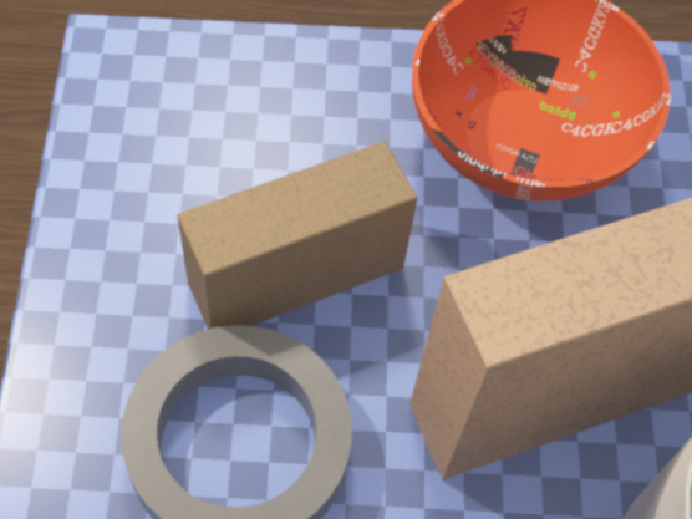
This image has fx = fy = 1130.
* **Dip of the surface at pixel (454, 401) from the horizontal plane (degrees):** 90
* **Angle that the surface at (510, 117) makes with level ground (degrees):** 0
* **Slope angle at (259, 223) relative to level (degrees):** 0
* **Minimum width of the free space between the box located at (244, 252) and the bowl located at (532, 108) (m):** 0.031
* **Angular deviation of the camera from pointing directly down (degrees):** 29
